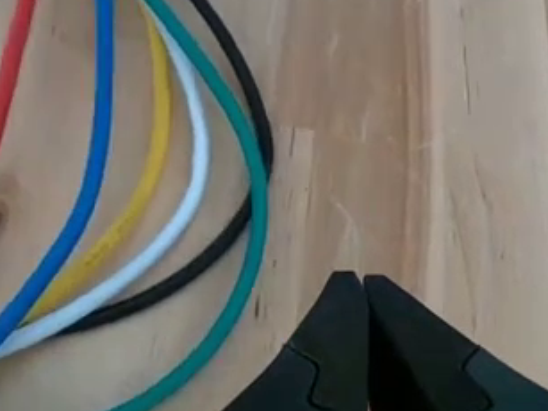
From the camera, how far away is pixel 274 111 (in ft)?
0.601

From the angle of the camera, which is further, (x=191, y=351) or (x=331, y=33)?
(x=331, y=33)

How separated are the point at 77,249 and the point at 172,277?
0.086 ft

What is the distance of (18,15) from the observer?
0.174 meters

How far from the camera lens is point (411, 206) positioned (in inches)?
7.06

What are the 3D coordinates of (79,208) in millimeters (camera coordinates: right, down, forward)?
(-51, 1, 155)

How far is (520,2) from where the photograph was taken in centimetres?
21.9

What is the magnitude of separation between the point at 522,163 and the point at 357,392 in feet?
0.505

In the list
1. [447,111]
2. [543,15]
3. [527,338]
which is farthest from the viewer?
[543,15]

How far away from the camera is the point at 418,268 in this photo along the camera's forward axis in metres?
0.172

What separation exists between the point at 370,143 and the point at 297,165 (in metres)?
0.026

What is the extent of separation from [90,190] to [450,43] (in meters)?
0.134

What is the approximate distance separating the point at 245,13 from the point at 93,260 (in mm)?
96

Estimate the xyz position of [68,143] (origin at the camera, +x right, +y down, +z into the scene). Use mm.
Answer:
(-58, -18, 168)

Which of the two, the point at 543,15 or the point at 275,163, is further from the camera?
the point at 543,15

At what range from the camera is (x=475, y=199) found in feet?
0.604

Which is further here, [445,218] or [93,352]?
[445,218]

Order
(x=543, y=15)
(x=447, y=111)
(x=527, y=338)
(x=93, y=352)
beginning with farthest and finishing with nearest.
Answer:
(x=543, y=15)
(x=447, y=111)
(x=527, y=338)
(x=93, y=352)

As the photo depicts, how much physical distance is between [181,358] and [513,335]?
9.7 centimetres

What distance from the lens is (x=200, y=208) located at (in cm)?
16.8

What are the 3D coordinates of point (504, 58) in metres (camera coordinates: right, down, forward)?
(0.085, -0.054, 0.207)

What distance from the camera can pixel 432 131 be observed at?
0.625 feet

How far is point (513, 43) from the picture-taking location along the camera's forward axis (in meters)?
0.210
